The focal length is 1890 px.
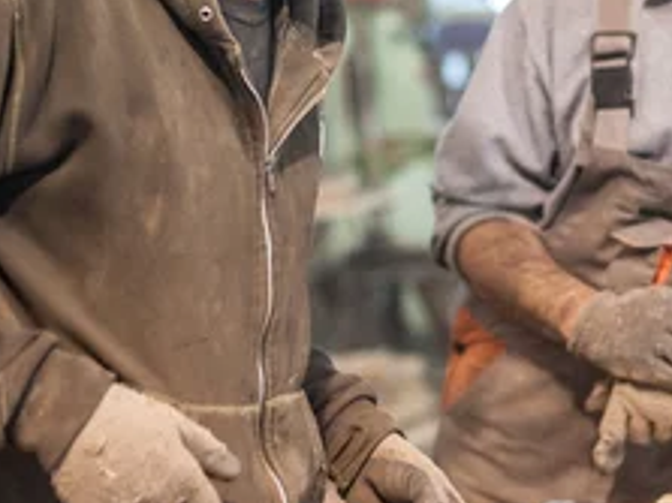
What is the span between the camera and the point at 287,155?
6.35 feet

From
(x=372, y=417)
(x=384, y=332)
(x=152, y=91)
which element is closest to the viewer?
(x=152, y=91)

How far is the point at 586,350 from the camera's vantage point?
2416 mm

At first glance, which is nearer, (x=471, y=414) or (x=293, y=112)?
(x=293, y=112)

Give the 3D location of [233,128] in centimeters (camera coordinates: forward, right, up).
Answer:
(183, -10, 12)

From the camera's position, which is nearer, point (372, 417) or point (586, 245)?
point (372, 417)

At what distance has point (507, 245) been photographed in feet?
8.54

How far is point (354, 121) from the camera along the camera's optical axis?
822cm

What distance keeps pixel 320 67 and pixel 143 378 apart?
380 mm

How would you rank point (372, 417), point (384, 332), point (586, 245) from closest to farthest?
point (372, 417)
point (586, 245)
point (384, 332)

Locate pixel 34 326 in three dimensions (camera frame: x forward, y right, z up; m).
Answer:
(1.78, -0.28, -0.07)

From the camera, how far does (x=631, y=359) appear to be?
235 cm

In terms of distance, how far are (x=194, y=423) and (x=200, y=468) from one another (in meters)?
0.06

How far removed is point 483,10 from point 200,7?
6.42 meters

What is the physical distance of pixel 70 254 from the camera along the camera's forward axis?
1768mm

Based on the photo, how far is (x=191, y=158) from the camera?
1.78m

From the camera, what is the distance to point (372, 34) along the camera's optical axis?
844 cm

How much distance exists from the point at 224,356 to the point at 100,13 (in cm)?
35

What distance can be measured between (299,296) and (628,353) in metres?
0.56

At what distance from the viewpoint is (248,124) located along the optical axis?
6.04 feet

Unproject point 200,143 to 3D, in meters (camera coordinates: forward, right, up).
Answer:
(1.79, -0.13, 0.10)

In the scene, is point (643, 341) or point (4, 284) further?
point (643, 341)

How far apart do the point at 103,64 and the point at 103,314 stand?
9.2 inches
